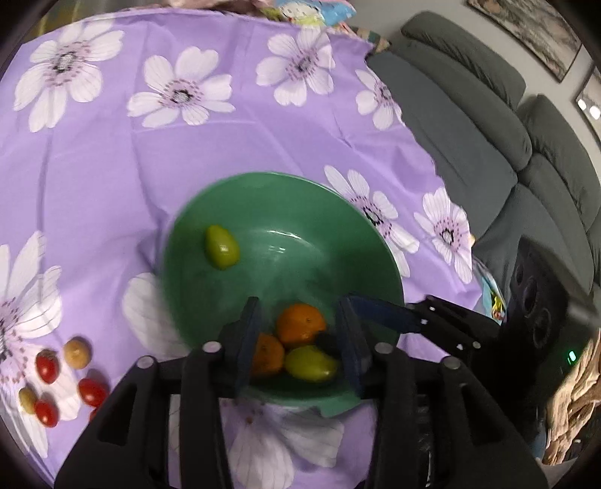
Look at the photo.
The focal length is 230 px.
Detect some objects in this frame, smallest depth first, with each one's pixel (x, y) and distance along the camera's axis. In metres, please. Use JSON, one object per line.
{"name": "green lemon", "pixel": [307, 363], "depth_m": 0.147}
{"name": "orange fruit", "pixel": [268, 360], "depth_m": 0.158}
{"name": "green lemon", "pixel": [222, 249], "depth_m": 0.207}
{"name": "green bowl", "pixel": [299, 240], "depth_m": 0.271}

